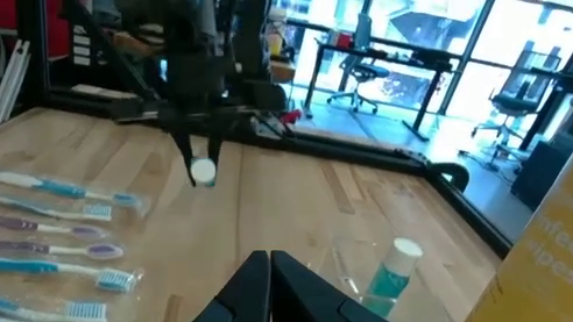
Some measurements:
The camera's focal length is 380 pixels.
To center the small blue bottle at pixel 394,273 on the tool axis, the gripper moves 4in to the right and 4in down.
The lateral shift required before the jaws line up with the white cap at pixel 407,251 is 4in to the right.
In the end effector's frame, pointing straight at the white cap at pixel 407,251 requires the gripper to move down.
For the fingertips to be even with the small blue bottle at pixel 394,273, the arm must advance 6in.
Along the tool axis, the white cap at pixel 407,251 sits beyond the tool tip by 6in.
